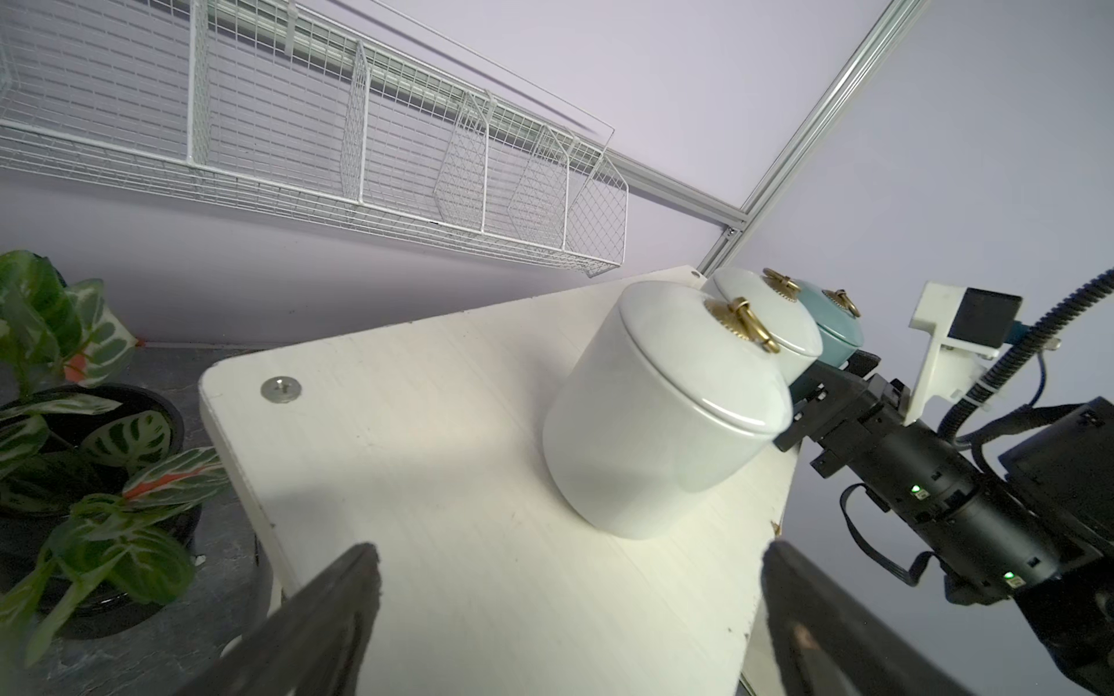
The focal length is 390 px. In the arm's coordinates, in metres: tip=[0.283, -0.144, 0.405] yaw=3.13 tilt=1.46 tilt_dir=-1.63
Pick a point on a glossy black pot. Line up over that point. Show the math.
Glossy black pot: pixel (106, 612)
Going straight down, the gripper lands at: (495, 641)
Offset right in the picture: about -0.204 m
Offset up in the picture: about 0.084 m
Picture right, in the arm's axes = (cos(yaw), sin(yaw)) = (cos(3.13), sin(3.13)) = (-1.000, 0.012)
Picture up, in the arm's axes = (-sin(yaw), cos(yaw)) = (-0.012, -1.000)
Move = offset right * picture right + offset up * picture up = -0.204 * (-1.000, 0.012) + 0.084 * (-0.012, -1.000) = (0.203, -0.086) m
Target = tip + move = (0.283, -0.144) + (0.203, -0.086) = (0.486, -0.230) m
Distance to move = sqrt(0.203^2 + (-0.086)^2) = 0.220 m
Lined up before moving (within 0.02 m)? 0.220 >= 0.02, so no
